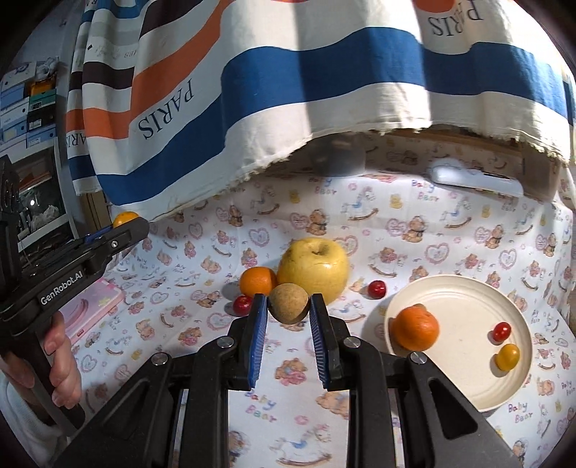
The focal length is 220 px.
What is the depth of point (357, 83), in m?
0.167
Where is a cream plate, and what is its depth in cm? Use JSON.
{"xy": [468, 299], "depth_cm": 21.3}
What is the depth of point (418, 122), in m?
0.164
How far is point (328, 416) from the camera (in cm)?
14.0
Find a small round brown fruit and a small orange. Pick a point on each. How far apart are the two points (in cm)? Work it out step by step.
Small round brown fruit: pixel (289, 303), depth ≈ 11.4 cm
Small orange: pixel (257, 282), depth ≈ 26.8 cm
Difference in the image plane ≈ 4.1 cm
Depth difference = 26.8 − 11.4 = 15.4 cm
Total distance = √(difference in the image plane² + depth difference²) = √(4.1² + 15.4²) = 15.9 cm
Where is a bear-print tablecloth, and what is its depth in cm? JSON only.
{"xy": [450, 245], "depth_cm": 23.8}
